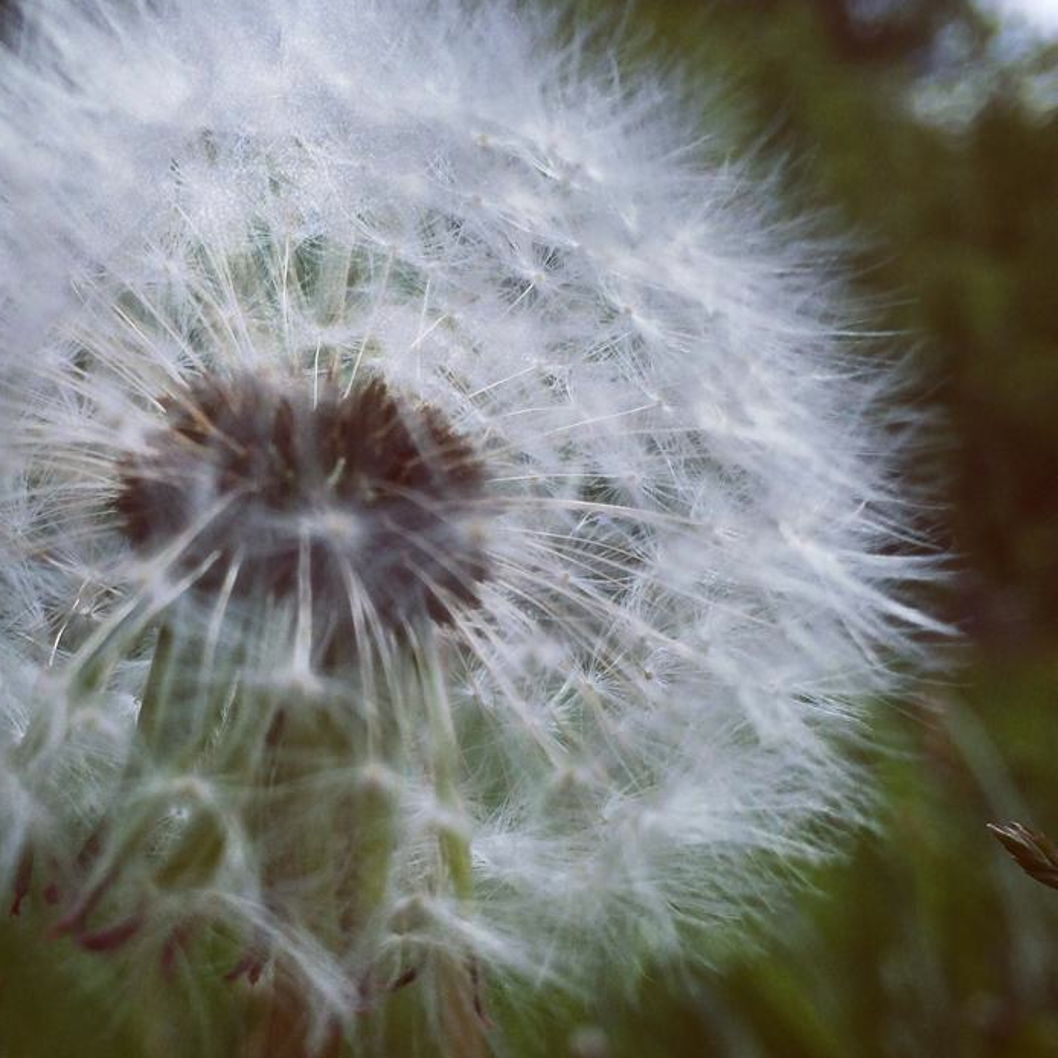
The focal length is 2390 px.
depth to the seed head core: 9cm
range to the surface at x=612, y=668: 10cm
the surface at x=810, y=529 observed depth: 10cm
